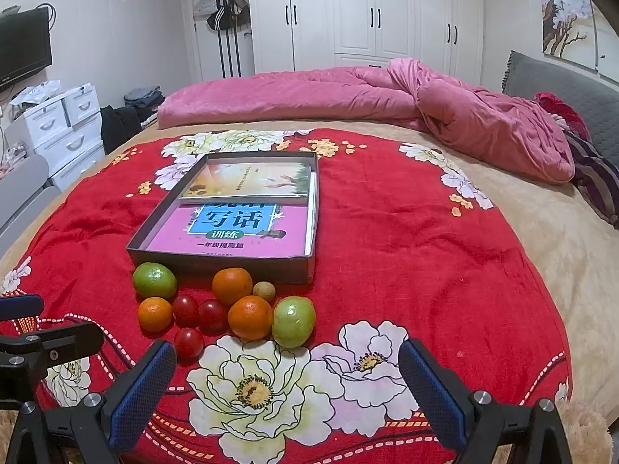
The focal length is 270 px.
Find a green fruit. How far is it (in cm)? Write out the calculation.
Position in the image: (295, 315)
Edge pixels: (291, 347), (296, 296)
Size in pixels = √((296 − 291)² + (347 − 296)²) = 51 px
Physical size ≈ 4.6 cm
Distance from the camera = focal length × physical size ÷ size in pixels = 270 × 4.6 ÷ 51 = 24.4 cm
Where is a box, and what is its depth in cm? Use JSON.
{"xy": [285, 260], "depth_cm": 26.2}
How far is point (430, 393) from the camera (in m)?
0.077
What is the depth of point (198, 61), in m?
2.564
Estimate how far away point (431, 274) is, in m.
0.275
